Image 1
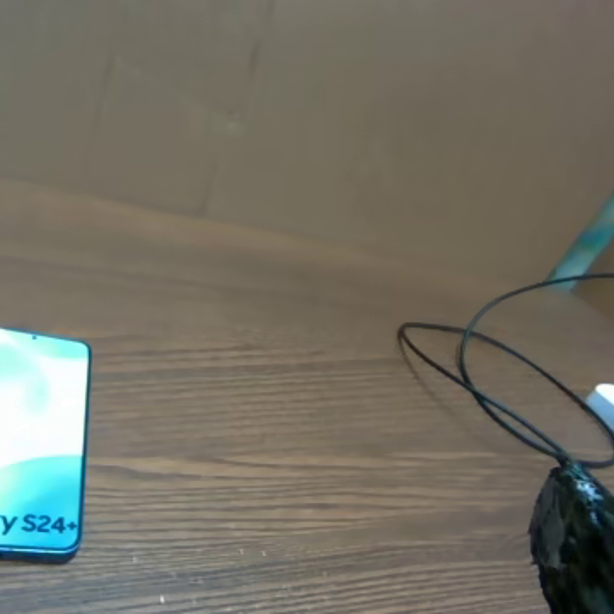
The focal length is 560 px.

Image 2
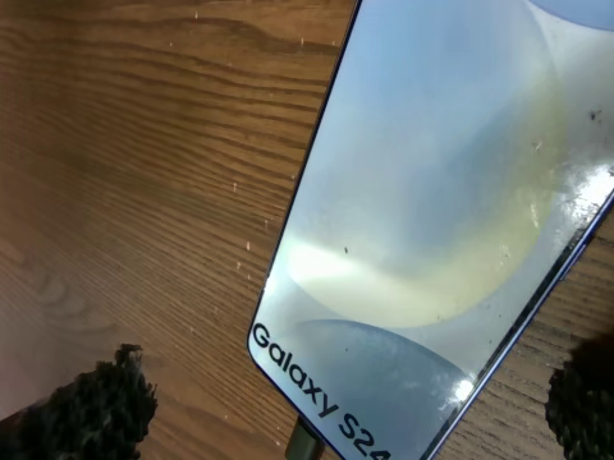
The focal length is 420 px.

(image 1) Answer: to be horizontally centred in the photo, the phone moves right.
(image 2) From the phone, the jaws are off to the left as seen in the photo.
